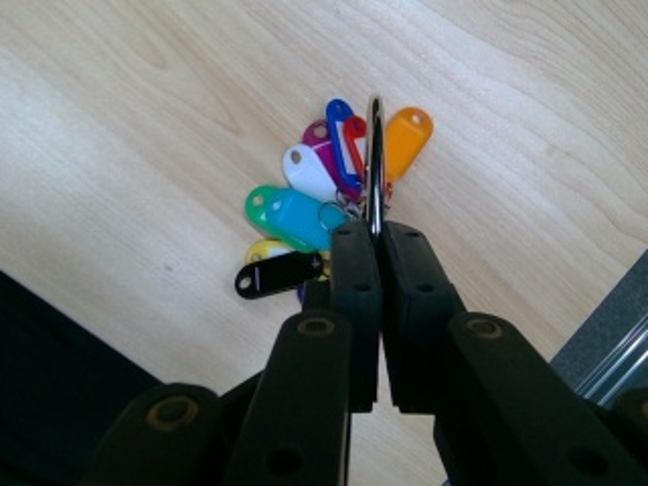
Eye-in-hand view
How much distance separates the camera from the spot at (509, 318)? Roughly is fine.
0.26 m.
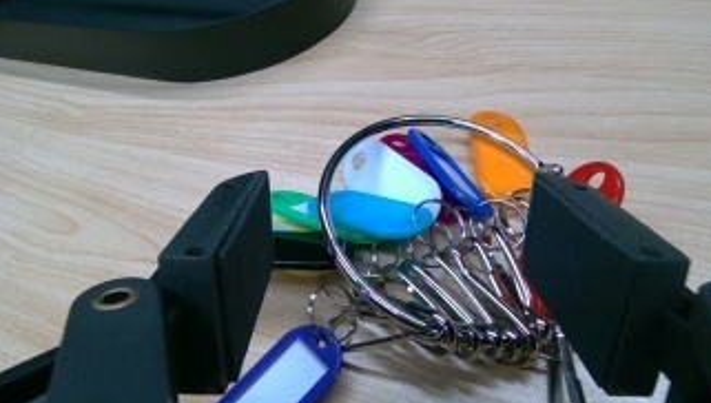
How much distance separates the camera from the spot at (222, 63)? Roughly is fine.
0.24 m.
